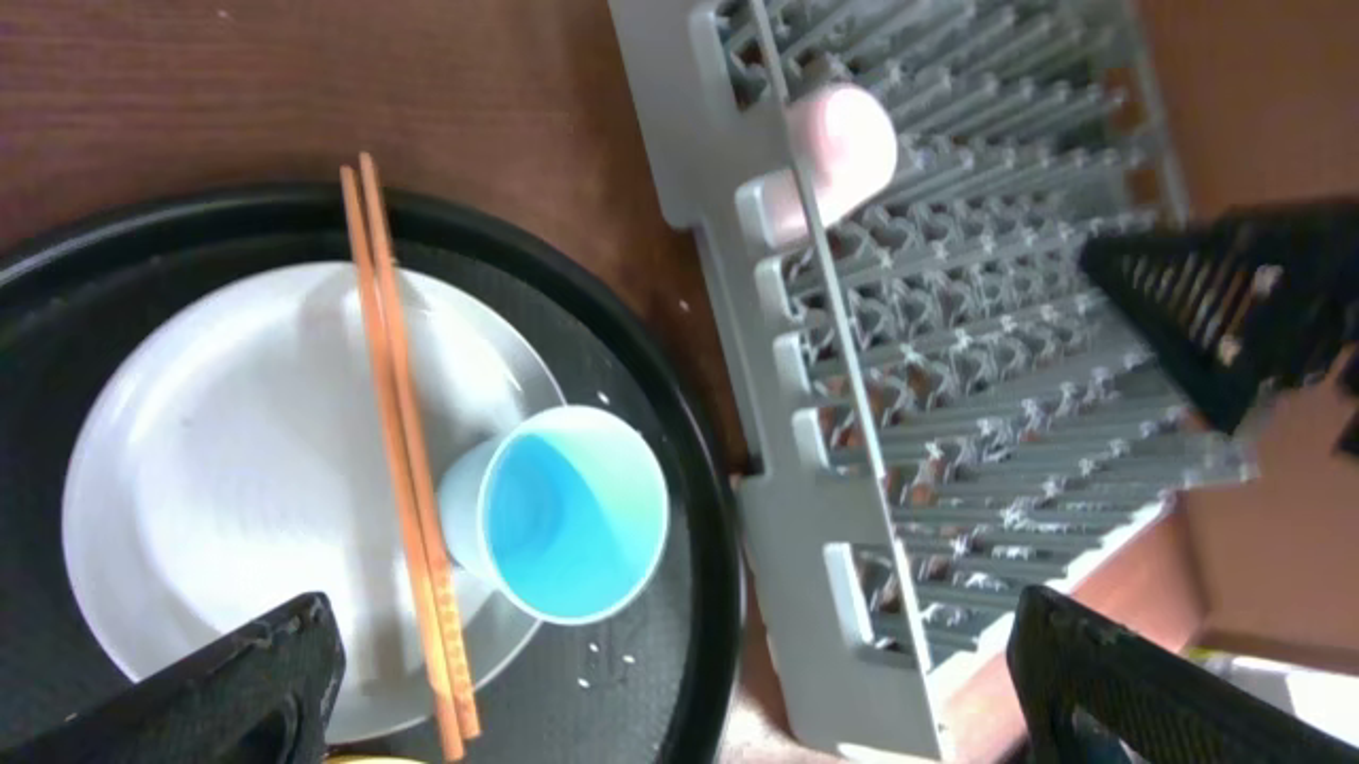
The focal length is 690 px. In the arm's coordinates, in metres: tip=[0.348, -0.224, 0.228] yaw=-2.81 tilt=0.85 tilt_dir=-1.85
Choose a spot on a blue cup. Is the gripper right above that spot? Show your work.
Blue cup: pixel (555, 497)
Where the gripper would land: (368, 559)
Offset right in the image ≈ 0.076 m
Offset up in the image ≈ 0.028 m
Image right, in the arm's axes = (cos(yaw), sin(yaw)) = (cos(-2.81), sin(-2.81)) = (-0.946, -0.326)
Image up, in the arm's axes = (-sin(yaw), cos(yaw)) = (0.326, -0.946)
Move = offset right · image right + offset up · image up = 0.076 · (-0.946, -0.326) + 0.028 · (0.326, -0.946) = (-0.063, -0.051) m
Target = tip + move = (0.348, -0.224) + (-0.063, -0.051) = (0.285, -0.275) m
Length of the move = √((-0.063)² + (-0.051)²) = 0.081 m
Lined up (within 0.02 m)? 0.081 ≥ 0.02, so no
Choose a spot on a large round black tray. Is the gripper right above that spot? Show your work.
Large round black tray: pixel (100, 279)
Where the gripper would land: (368, 559)
Offset right in the image ≈ -0.103 m
Offset up in the image ≈ 0.101 m
Image right, in the arm's axes = (cos(yaw), sin(yaw)) = (cos(-2.81), sin(-2.81)) = (-0.946, -0.326)
Image up, in the arm's axes = (-sin(yaw), cos(yaw)) = (0.326, -0.946)
Move = offset right · image right + offset up · image up = -0.103 · (-0.946, -0.326) + 0.101 · (0.326, -0.946) = (0.130, -0.062) m
Target = tip + move = (0.348, -0.224) + (0.130, -0.062) = (0.478, -0.286) m
Length of the move = √(0.130² + (-0.062)²) = 0.144 m
Lined up (within 0.02 m)? 0.144 ≥ 0.02, so no
